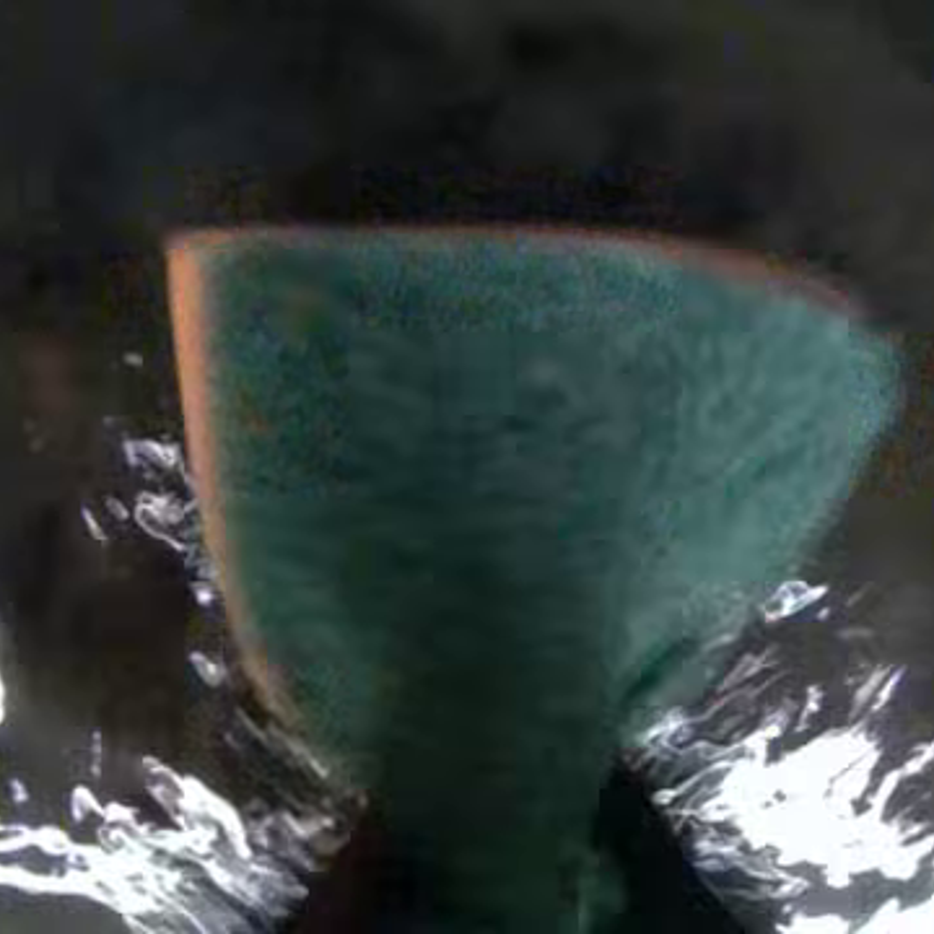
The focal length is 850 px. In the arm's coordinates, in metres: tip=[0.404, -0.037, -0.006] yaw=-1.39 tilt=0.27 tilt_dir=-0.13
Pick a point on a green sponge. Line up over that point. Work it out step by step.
Green sponge: at (517, 494)
Going straight down, the gripper lands at: (511, 767)
Offset right in the image: about 0.000 m
Offset up in the image: about 0.033 m
Image right, in the arm's axes = (cos(yaw), sin(yaw)) = (cos(-1.39), sin(-1.39)) = (0.180, -0.984)
Image up, in the arm's axes = (-sin(yaw), cos(yaw)) = (0.984, 0.180)
Move = offset right * image right + offset up * image up = 0.000 * (0.180, -0.984) + 0.033 * (0.984, 0.180) = (0.032, 0.006) m
Target = tip + move = (0.404, -0.037) + (0.032, 0.006) = (0.436, -0.031) m
Distance to move = sqrt(0.032^2 + 0.006^2) = 0.033 m
Already lined up (within 0.02 m)? 0.033 >= 0.02, so no
